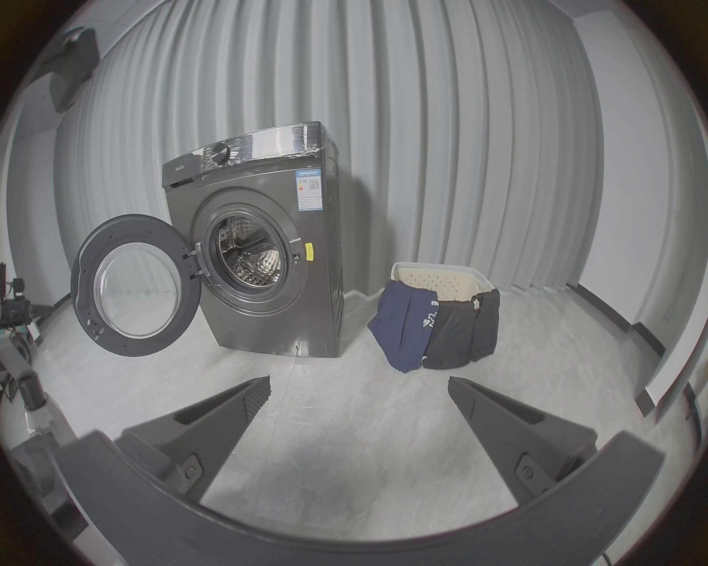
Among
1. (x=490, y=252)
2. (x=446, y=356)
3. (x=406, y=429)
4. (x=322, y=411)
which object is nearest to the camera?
(x=406, y=429)

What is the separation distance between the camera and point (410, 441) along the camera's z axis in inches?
18.64

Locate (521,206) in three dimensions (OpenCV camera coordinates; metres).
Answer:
(1.094, -0.498, 0.961)

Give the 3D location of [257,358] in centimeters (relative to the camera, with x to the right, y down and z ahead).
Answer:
(-43.7, 34.2, 77.4)

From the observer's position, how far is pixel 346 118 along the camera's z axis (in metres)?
0.806

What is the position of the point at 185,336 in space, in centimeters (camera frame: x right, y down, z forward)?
(-96.9, 30.9, 85.6)

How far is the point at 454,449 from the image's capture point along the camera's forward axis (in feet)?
1.406

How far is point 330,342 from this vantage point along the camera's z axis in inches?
28.70

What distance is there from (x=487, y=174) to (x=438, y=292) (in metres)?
0.821

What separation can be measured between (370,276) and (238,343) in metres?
0.797

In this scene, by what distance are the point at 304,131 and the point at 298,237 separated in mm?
292

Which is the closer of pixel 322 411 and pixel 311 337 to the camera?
pixel 322 411

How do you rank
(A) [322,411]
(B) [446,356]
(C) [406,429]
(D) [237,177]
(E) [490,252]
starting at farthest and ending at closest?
1. (E) [490,252]
2. (B) [446,356]
3. (A) [322,411]
4. (C) [406,429]
5. (D) [237,177]

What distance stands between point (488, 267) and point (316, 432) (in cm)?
132.2

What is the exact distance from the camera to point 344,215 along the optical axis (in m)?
1.025

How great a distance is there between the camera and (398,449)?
45.4 centimetres

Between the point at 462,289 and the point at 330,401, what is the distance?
0.722m

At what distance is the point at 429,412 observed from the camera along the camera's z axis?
0.555 m

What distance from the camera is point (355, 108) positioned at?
780 millimetres

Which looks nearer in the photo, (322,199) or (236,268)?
(322,199)

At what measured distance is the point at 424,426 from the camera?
0.514 meters

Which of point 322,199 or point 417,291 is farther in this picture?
point 417,291

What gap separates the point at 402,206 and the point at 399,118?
490 millimetres
